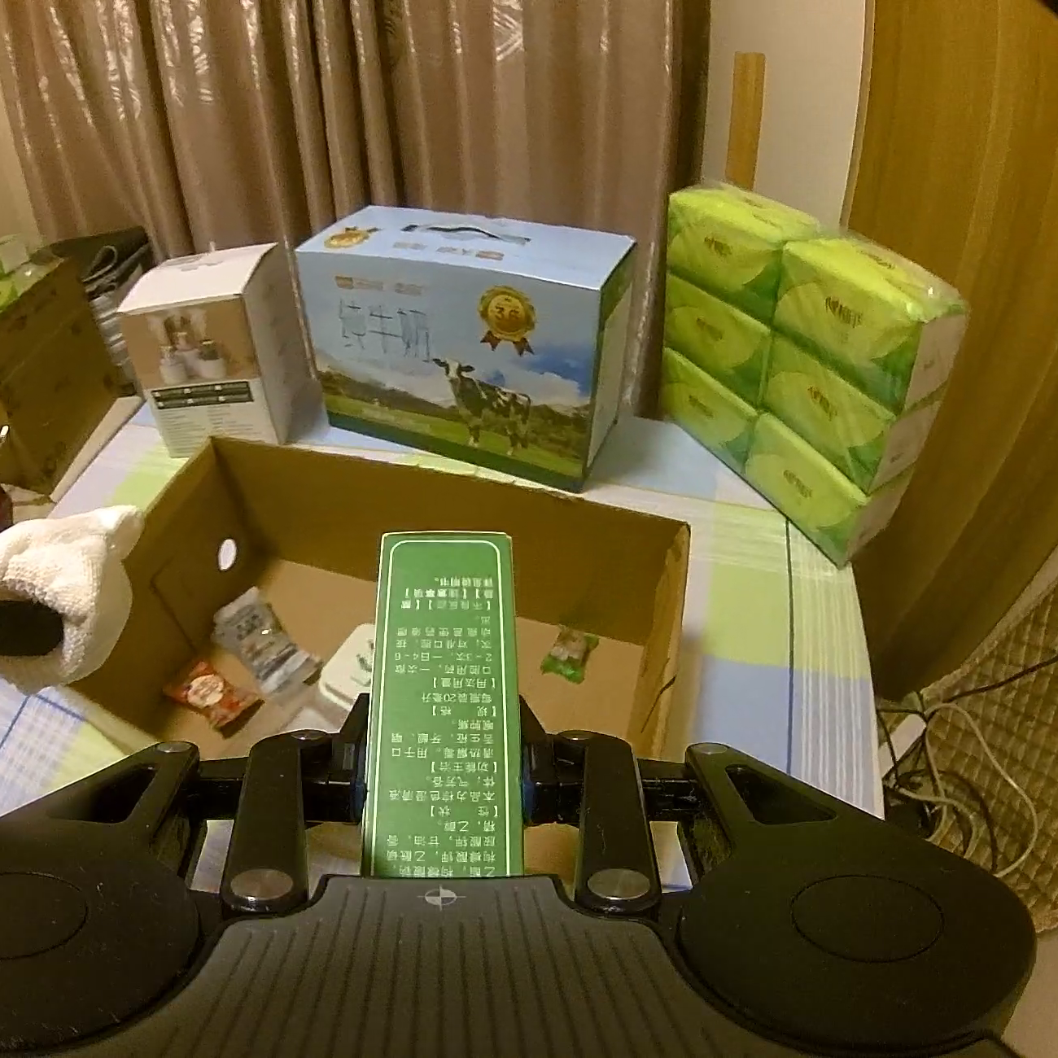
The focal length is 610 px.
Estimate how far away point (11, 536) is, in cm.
16.6
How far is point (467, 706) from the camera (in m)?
0.108
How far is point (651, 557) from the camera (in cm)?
35.5
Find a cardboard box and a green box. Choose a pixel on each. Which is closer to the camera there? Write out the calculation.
Cardboard box: at (474, 339), depth ≈ 46.8 cm
Green box: at (443, 802), depth ≈ 9.9 cm
Depths: 9.9 < 46.8
Answer: green box
